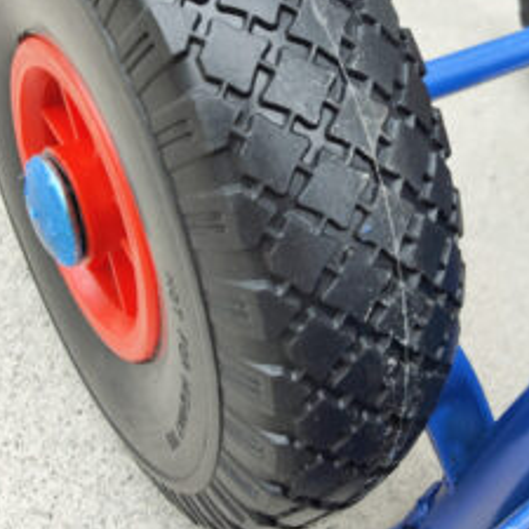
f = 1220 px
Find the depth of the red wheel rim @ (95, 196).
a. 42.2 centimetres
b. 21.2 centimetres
a.
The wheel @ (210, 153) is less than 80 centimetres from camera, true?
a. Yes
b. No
a.
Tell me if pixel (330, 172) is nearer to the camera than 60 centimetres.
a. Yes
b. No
a.
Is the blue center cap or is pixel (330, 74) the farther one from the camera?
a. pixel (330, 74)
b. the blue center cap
b.
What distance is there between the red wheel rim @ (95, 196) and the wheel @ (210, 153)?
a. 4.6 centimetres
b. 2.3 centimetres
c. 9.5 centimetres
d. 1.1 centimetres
c.
